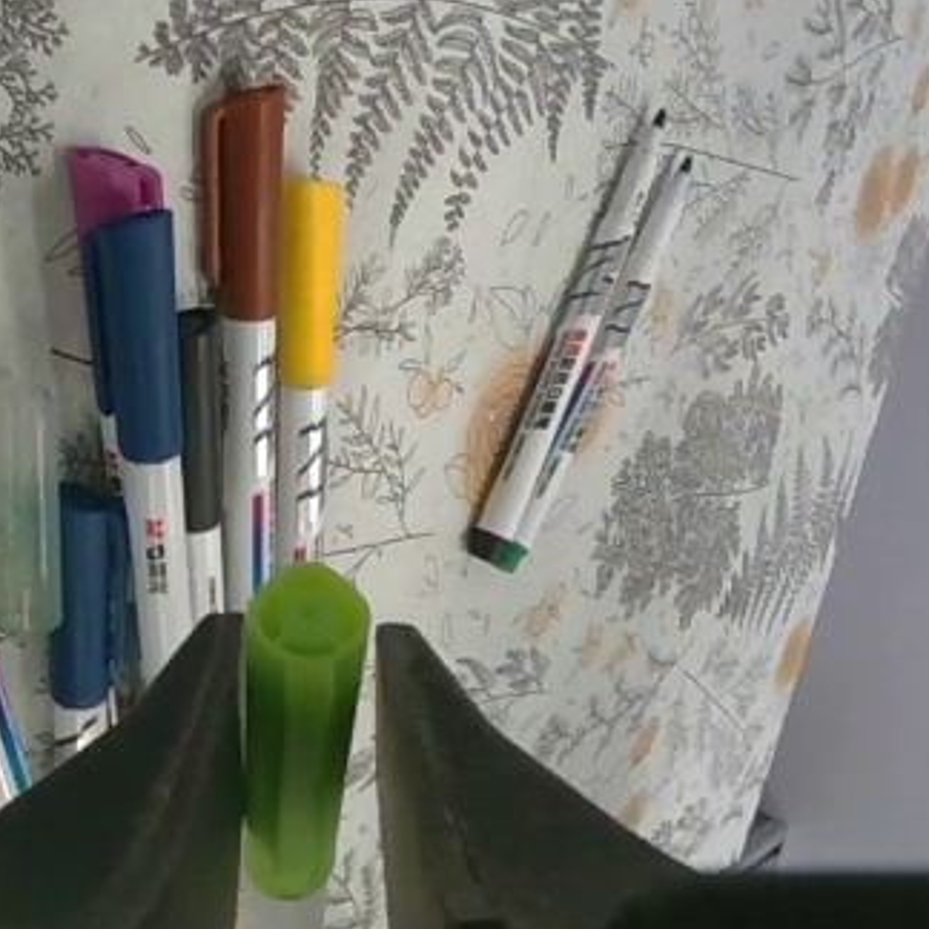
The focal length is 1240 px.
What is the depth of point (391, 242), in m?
0.27
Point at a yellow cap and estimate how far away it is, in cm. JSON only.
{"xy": [308, 202], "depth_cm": 22.9}
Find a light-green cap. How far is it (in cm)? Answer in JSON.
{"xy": [308, 617], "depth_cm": 12.5}
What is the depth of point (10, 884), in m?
0.07
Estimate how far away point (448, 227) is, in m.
0.29
